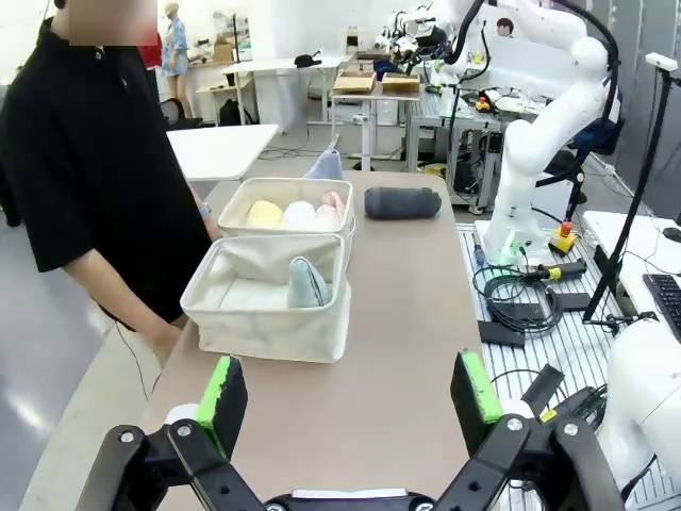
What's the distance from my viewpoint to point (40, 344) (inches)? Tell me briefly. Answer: 70.2 inches from the camera.
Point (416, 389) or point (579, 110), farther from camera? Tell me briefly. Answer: Point (579, 110) is deeper.
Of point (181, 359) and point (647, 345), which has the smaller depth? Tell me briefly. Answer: Looks like point (647, 345).
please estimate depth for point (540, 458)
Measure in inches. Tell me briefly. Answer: I'd say 3.5 inches.
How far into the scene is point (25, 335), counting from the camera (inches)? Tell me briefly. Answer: Point (25, 335) sits about 71.9 inches away.
